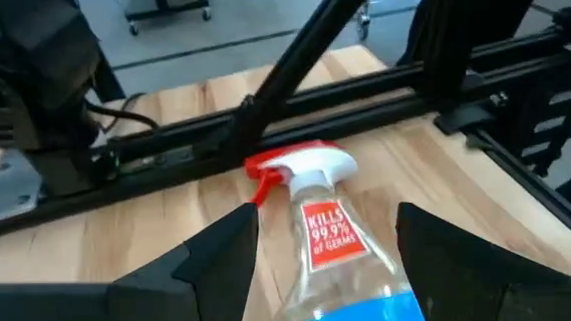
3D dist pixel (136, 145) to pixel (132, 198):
5.3 centimeters
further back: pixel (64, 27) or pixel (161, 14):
pixel (161, 14)
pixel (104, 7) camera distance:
306.4 centimeters
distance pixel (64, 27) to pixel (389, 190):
27.5 centimeters
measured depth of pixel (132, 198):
30.9 centimeters
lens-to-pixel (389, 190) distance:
27.9 centimeters
